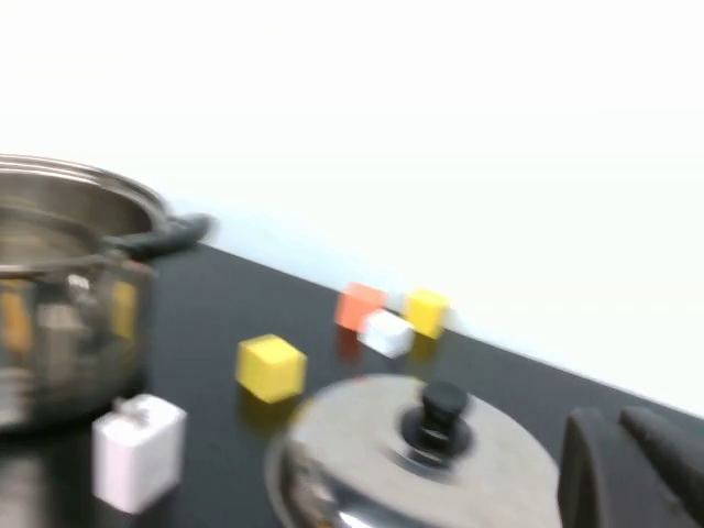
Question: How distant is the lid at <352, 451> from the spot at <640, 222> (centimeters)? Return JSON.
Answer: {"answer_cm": 36.3}

